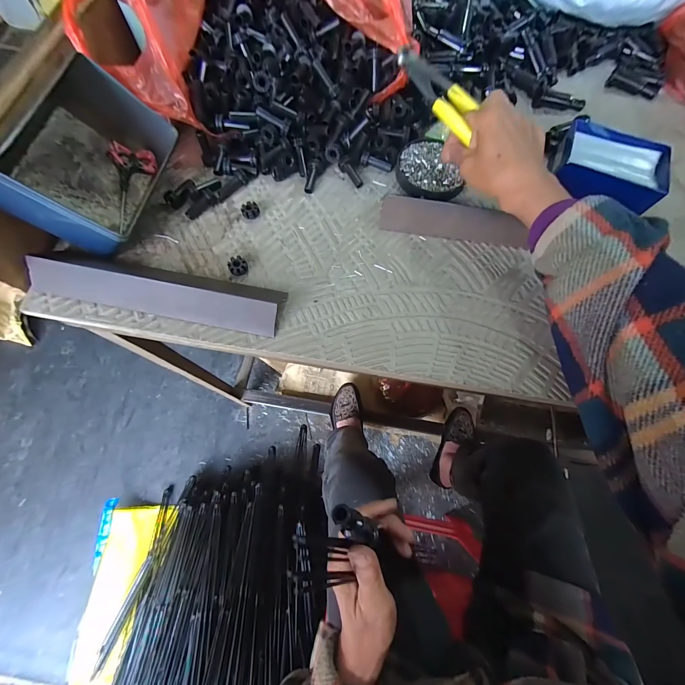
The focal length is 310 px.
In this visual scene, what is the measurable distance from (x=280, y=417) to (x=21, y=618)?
0.94 metres

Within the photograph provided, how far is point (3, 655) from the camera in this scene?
2.932ft

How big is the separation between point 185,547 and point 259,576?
0.715 feet

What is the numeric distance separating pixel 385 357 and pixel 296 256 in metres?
0.14

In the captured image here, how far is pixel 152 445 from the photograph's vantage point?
103.1cm

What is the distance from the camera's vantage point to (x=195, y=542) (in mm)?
820

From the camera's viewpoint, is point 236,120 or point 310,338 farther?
point 236,120

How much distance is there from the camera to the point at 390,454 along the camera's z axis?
102.9 cm

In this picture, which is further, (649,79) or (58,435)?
(58,435)

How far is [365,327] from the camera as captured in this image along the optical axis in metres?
0.31

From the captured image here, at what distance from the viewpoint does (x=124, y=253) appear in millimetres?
329

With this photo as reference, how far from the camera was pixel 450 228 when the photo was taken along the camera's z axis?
350 millimetres

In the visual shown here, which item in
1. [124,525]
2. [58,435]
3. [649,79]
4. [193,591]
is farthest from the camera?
[58,435]

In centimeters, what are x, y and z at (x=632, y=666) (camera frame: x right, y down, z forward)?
(34.9, 38.9, 37.5)

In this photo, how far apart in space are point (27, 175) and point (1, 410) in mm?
1265

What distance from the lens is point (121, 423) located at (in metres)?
1.06

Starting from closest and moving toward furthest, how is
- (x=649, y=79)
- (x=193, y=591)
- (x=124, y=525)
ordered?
(x=649, y=79)
(x=193, y=591)
(x=124, y=525)

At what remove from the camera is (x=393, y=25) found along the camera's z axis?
1.128 feet

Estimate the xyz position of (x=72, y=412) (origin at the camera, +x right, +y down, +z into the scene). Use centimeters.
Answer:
(-94.4, 24.6, 109.1)

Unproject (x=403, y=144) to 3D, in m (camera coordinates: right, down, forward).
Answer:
(0.074, -0.240, 0.378)

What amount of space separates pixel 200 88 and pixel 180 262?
0.656 ft

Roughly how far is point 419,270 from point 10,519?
1426 mm

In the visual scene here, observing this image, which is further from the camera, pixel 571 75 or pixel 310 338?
pixel 571 75
